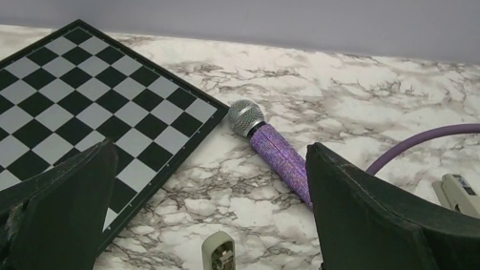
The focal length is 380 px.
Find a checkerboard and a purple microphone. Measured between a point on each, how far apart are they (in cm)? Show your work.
Checkerboard: pixel (75, 90), depth ≈ 54.1 cm
Purple microphone: pixel (247, 121), depth ≈ 53.5 cm
Gap across the image ≈ 25.3 cm
Depth gap = 54.1 − 53.5 = 0.6 cm
Straight-line distance = √(gap across the image² + depth gap²) = √(25.3² + 0.6²) = 25.3 cm
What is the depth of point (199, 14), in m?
0.675
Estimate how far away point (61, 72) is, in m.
0.558
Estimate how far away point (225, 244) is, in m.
0.337
